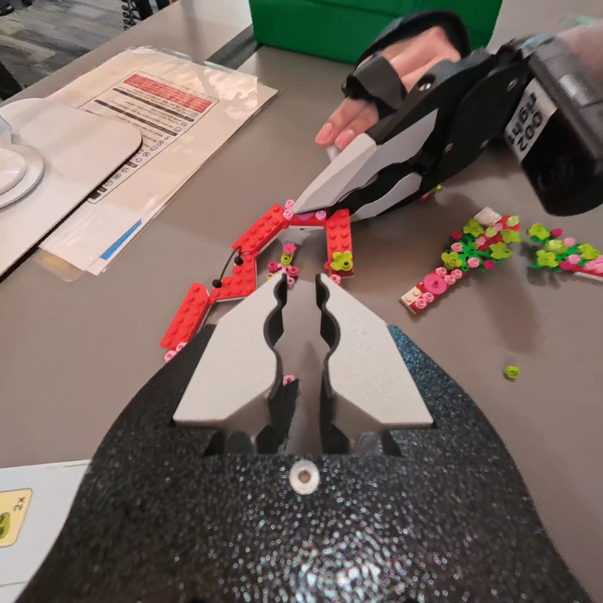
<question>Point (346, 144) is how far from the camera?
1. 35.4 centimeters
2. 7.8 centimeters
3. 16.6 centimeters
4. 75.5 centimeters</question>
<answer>3. 16.6 centimeters</answer>
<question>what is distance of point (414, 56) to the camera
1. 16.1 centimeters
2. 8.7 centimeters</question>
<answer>1. 16.1 centimeters</answer>
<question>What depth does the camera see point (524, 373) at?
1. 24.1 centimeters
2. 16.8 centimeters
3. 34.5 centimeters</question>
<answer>2. 16.8 centimeters</answer>
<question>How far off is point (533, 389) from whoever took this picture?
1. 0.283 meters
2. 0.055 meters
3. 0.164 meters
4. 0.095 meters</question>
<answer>3. 0.164 meters</answer>
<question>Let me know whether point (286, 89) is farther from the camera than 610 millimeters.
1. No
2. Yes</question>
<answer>1. No</answer>
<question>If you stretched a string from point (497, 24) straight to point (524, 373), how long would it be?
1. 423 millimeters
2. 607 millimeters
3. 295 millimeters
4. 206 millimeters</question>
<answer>2. 607 millimeters</answer>
